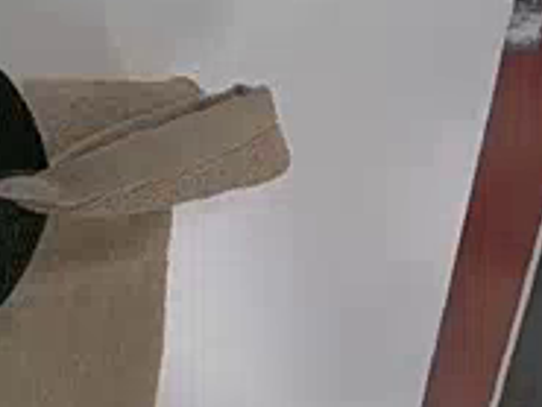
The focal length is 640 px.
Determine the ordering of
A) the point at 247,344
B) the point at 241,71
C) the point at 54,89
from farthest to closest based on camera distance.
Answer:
the point at 247,344
the point at 241,71
the point at 54,89

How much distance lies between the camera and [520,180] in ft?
9.306

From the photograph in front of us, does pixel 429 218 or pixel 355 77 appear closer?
pixel 355 77

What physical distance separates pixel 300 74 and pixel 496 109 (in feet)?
7.473

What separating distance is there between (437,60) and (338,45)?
113 millimetres

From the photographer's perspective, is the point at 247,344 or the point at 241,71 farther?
the point at 247,344

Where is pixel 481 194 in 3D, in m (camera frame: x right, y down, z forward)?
(0.866, -0.038, 2.627)

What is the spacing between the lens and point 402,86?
45.4cm

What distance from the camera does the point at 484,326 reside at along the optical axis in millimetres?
3125

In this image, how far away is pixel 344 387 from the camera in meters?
0.542

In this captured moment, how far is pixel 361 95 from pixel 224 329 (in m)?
0.181

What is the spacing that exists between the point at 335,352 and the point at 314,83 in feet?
0.759

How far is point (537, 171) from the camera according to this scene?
294.1 centimetres

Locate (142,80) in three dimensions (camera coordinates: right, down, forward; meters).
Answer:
(-0.062, -0.059, 0.303)

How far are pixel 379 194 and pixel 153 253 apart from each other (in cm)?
19.8

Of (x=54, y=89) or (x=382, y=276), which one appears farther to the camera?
(x=382, y=276)

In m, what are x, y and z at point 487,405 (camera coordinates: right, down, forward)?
(1.193, 1.113, 3.537)

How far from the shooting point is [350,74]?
413mm

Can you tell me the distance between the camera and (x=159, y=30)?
30.3 cm

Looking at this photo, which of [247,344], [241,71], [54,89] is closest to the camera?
[54,89]

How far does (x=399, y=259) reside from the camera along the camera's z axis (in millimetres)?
531

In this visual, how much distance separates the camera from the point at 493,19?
50.1 centimetres

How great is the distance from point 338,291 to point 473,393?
314.0 cm
